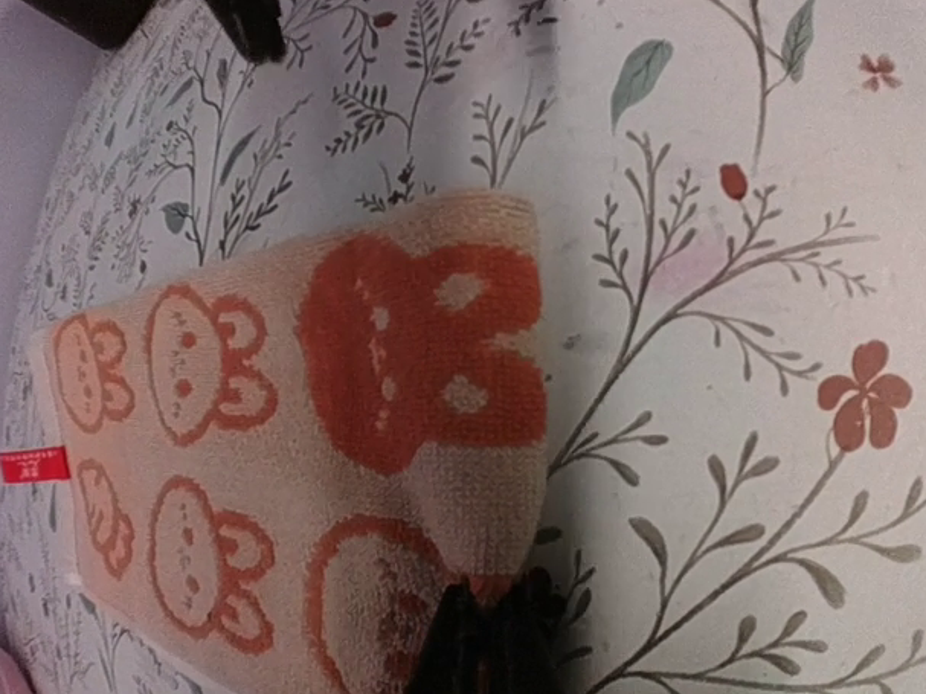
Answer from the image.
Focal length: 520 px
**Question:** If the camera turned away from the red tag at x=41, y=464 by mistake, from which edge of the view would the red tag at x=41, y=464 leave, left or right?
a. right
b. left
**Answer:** b

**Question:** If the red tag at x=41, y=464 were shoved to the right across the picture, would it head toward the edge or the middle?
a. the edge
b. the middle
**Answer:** b

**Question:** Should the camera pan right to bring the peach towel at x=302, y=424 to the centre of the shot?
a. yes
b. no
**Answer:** b

